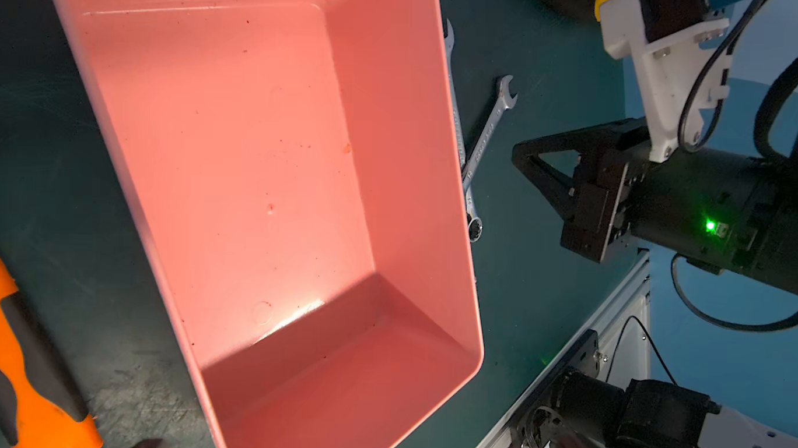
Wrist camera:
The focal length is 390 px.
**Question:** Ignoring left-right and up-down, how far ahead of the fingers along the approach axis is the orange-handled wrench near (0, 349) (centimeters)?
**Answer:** 5.5 centimeters

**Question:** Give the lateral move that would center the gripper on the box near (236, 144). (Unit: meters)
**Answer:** left: 0.073 meters

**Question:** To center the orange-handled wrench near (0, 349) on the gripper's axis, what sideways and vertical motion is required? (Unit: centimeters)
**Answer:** left: 14.9 centimeters, then down: 3.2 centimeters

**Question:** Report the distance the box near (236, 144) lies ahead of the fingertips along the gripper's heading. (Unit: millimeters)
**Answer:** 148 millimeters

